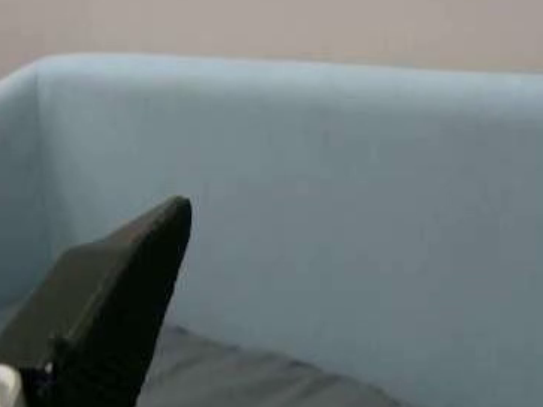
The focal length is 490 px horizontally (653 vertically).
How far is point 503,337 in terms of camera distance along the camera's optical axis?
2.085 ft

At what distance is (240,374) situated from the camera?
0.695 metres

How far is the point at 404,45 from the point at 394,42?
18 millimetres

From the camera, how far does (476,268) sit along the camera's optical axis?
0.643 metres

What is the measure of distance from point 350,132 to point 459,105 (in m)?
0.163

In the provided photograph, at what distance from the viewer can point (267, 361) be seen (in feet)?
2.383

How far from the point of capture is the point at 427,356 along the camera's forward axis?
0.696 meters

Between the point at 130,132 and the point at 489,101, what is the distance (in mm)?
645

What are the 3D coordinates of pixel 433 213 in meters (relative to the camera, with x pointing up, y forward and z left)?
(-0.010, 0.666, -0.232)

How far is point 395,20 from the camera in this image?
0.774 meters

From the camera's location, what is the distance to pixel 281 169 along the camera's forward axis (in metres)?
0.792

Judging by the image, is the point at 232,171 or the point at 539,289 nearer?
the point at 539,289

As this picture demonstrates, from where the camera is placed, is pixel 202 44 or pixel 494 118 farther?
pixel 202 44

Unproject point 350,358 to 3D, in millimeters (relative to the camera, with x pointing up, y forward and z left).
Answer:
(-187, 763, -129)

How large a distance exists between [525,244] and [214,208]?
0.512 metres

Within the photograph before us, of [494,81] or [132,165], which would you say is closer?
[494,81]

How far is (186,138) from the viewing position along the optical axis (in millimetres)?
888

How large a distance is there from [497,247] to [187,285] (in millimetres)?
549

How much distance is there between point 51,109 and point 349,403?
0.762m

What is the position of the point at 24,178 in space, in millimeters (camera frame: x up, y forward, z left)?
(36, 1042, 487)

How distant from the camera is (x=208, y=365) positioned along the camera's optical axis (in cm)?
72.2
